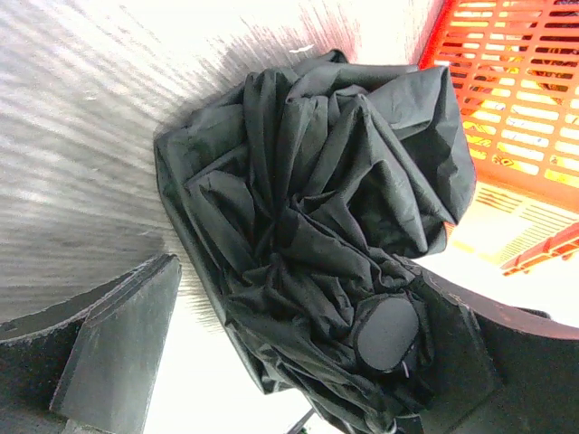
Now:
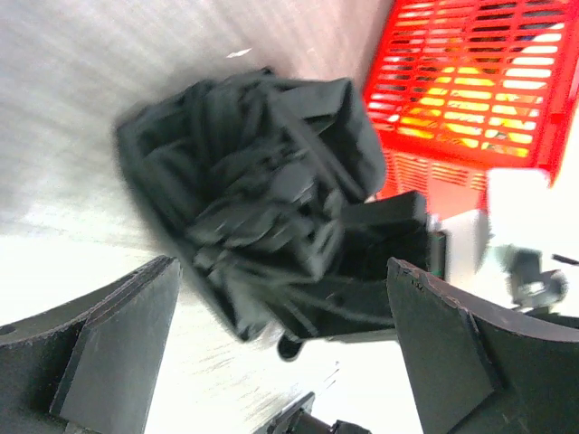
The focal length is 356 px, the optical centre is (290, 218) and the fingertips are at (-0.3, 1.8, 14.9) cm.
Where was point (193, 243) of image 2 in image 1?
[237, 311]
